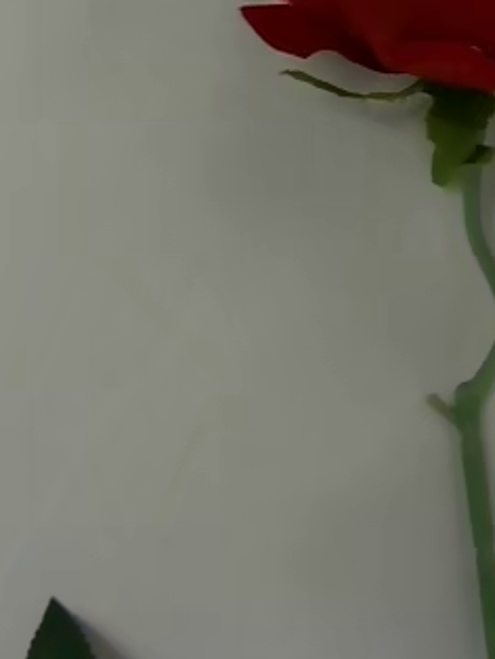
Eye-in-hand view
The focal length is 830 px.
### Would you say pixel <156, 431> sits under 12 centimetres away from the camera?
no

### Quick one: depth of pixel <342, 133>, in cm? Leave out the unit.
20.5

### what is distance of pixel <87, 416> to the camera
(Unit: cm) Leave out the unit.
22.5

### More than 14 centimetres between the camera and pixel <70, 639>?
yes

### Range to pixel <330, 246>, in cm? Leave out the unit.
21.0

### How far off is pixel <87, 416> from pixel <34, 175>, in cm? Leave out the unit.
6.5

